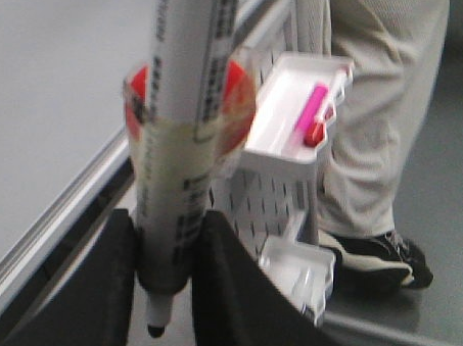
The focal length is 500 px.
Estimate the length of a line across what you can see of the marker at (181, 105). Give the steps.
True size ~ 1.5 cm
Opposite edges: (145, 101), (220, 110)
Apparent size = sqrt((220 - 145)**2 + (110 - 101)**2) = 76 px
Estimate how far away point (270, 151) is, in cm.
47.8
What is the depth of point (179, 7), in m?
0.085
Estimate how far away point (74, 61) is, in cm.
26.9
